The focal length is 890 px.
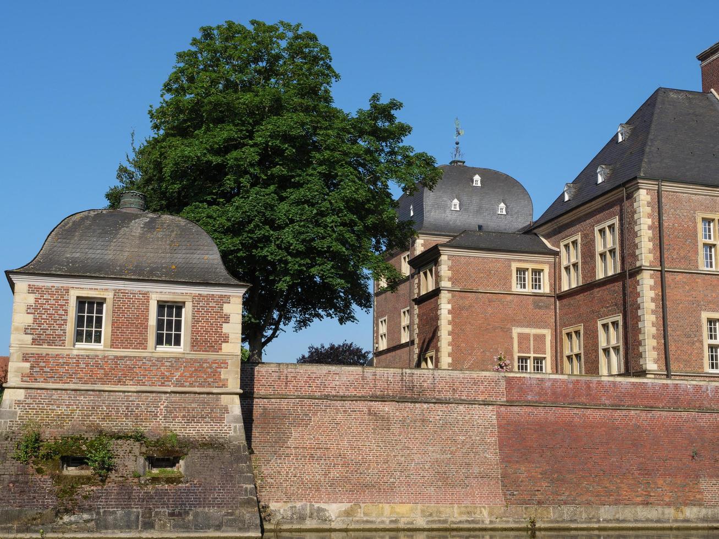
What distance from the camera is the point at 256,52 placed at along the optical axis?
102 feet

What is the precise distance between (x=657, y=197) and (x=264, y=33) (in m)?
14.8

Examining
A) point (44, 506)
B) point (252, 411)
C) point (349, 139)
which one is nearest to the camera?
point (44, 506)

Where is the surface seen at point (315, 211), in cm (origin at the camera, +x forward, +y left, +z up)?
(2808, 139, 183)

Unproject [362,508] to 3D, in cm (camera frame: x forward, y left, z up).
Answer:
(2278, -8, -613)

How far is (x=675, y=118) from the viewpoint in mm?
33875

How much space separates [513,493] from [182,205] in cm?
1525

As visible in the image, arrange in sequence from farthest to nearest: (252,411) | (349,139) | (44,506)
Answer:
(349,139), (252,411), (44,506)

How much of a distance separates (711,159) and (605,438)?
42.5 ft

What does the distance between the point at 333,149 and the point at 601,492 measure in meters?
13.6

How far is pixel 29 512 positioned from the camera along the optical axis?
1891 centimetres

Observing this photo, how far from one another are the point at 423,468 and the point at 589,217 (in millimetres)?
14655

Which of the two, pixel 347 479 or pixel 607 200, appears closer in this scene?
pixel 347 479

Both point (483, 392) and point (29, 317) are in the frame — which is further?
point (483, 392)

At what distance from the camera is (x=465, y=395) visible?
960 inches

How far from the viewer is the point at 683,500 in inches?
984

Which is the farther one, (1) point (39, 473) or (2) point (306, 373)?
(2) point (306, 373)

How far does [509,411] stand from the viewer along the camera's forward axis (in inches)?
967

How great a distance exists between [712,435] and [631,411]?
273cm

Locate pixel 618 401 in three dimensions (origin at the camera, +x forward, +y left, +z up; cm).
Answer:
(2534, -738, -376)

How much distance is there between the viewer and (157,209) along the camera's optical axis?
103 ft

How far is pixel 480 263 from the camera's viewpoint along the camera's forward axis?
35406 millimetres

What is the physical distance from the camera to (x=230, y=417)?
68.9 feet
